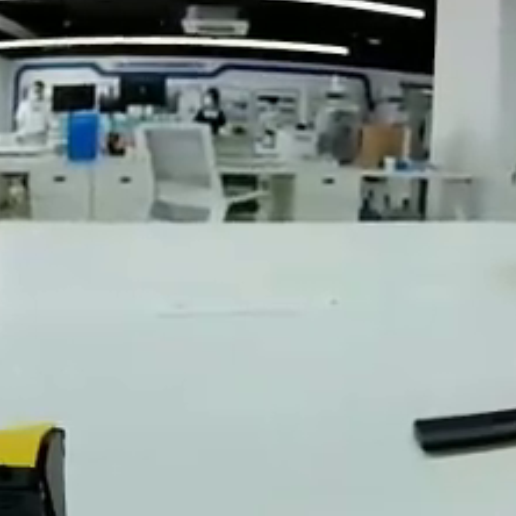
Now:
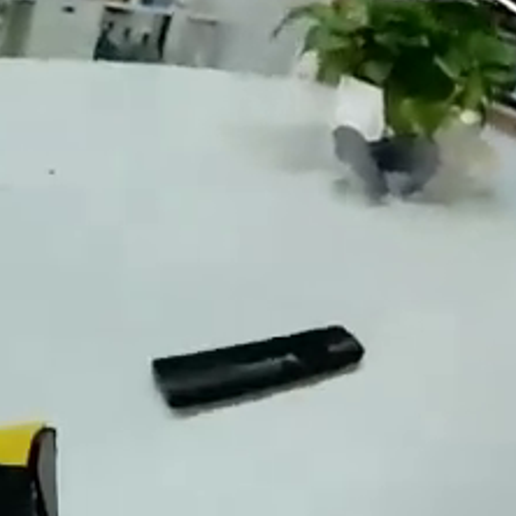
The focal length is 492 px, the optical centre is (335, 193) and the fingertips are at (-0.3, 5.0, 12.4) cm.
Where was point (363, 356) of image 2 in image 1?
out of view
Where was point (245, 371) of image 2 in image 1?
[490, 429]
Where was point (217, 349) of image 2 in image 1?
[468, 415]
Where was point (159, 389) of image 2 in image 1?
[417, 440]
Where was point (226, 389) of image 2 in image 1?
[473, 440]
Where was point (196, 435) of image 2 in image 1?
[446, 476]
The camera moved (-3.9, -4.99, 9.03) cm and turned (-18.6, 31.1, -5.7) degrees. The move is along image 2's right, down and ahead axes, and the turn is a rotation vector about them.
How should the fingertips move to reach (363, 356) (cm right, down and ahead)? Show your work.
Same point in image 1: out of view, so can't triangulate
Estimated depth ≈ 35.1 cm
Right of the camera ≈ 2.1 cm
Down from the camera ≈ 12.1 cm
From the fingertips = (right, down, depth) − fingertips = (2.1, 12.1, 35.1) − (-0.3, 5.0, 12.4) = (2.4, 7.1, 22.7) cm
Is that point where the fingertips would close? no
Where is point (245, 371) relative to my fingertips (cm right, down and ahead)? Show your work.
Same point in image 1: (490, 429)
Lens distortion: too large to triangulate
Estimated depth ≈ 29.5 cm
Right of the camera ≈ -5.8 cm
Down from the camera ≈ 11.3 cm
From the fingertips = (right, down, depth) − fingertips = (-5.8, 11.3, 29.5) − (-0.3, 5.0, 12.4) = (-5.5, 6.3, 17.1) cm
Is that point where the fingertips would close? no
